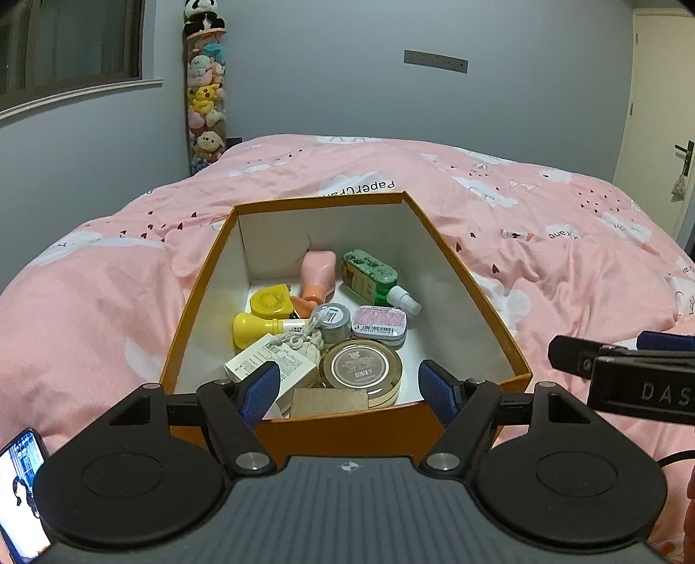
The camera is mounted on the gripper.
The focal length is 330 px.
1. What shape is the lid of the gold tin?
Round.
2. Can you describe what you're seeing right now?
An open box with a white inside and orange-brown edges, full of small bottles, tins and cartons, sits on a pink patterned bedspread in a grey-walled room, with my dark gripper in front of it.
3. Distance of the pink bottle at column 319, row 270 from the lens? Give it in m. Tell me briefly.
About 0.371 metres.
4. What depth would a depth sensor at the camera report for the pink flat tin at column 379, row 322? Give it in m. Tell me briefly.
Roughly 0.327 metres from the viewpoint.
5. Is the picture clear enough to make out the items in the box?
Yes, they're reasonably sharp and evenly lit.
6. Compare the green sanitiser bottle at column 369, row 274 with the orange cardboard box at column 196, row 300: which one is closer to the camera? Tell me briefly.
It looks like the orange cardboard box is nearer.
